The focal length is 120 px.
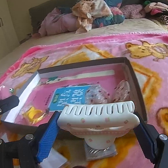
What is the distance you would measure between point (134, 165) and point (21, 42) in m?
3.107

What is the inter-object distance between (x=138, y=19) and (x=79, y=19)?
2.252 feet

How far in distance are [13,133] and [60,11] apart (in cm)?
196.2

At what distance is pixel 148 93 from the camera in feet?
0.735

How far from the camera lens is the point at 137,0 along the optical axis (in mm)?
1348

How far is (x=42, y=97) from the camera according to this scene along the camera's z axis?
0.308m

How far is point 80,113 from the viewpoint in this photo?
0.336 feet

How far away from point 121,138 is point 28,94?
29.2 centimetres

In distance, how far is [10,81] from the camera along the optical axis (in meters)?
0.470

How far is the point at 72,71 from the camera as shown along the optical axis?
36.7 cm

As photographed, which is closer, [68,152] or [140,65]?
[68,152]

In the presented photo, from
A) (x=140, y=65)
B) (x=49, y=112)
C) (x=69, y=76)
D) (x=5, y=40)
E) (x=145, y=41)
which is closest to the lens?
(x=49, y=112)

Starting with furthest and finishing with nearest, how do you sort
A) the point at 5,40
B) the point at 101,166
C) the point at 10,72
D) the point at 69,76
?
1. the point at 5,40
2. the point at 10,72
3. the point at 69,76
4. the point at 101,166

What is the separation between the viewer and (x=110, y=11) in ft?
3.118

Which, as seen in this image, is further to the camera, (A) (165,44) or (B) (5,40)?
(B) (5,40)

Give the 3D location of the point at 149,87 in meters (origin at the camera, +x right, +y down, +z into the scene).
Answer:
(0.150, 0.008, 0.237)

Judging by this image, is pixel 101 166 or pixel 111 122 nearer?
pixel 111 122

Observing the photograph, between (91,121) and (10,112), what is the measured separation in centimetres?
25.5

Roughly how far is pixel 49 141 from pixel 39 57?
620 millimetres

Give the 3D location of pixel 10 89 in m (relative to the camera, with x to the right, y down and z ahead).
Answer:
(-0.130, 0.010, 0.174)

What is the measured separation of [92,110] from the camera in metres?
0.103

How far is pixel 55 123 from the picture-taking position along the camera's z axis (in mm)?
100

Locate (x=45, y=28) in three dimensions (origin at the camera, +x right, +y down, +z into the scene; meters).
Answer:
(-0.558, -0.777, 1.437)
